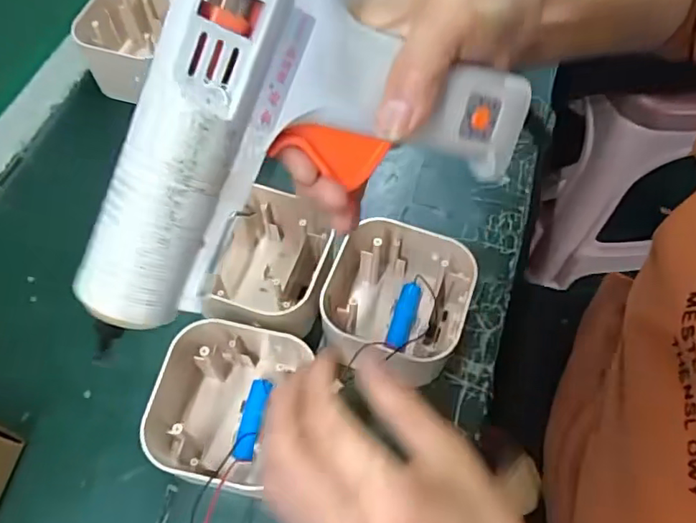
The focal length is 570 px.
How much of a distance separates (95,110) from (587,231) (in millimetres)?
875

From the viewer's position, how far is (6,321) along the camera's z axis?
411 millimetres

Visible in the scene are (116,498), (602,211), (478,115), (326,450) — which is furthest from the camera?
(602,211)

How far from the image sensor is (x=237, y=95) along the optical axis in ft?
0.674

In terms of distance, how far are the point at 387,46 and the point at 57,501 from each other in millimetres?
324

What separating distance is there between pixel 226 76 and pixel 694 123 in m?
0.861

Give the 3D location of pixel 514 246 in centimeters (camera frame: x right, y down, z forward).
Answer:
(12.8, -1.1, 43.6)

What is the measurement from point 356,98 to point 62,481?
0.971 feet

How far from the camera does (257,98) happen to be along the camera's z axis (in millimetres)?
210

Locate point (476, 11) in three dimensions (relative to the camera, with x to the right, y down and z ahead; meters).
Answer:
(0.052, -0.101, 0.228)

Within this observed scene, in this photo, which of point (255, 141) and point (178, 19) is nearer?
point (178, 19)

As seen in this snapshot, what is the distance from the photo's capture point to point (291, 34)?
208 mm

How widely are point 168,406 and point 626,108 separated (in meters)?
0.791

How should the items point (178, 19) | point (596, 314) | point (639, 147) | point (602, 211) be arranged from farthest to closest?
point (602, 211)
point (639, 147)
point (596, 314)
point (178, 19)

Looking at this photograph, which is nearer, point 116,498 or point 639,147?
point 116,498

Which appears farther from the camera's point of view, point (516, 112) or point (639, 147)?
point (639, 147)

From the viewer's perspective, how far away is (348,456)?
0.213 m

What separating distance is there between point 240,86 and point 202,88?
0.044 feet

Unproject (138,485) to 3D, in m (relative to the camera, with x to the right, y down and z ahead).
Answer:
(-0.129, 0.138, 0.350)

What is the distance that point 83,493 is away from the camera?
34.8cm

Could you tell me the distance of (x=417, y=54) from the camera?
220 mm

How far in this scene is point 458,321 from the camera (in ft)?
1.176

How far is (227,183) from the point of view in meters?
0.221
